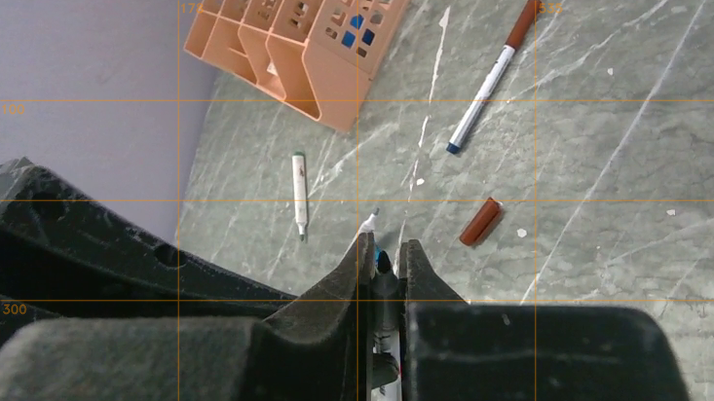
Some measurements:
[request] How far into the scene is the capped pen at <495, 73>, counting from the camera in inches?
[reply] The depth is 13.8 inches.
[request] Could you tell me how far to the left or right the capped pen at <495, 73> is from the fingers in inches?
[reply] 3.0 inches right, more or less.
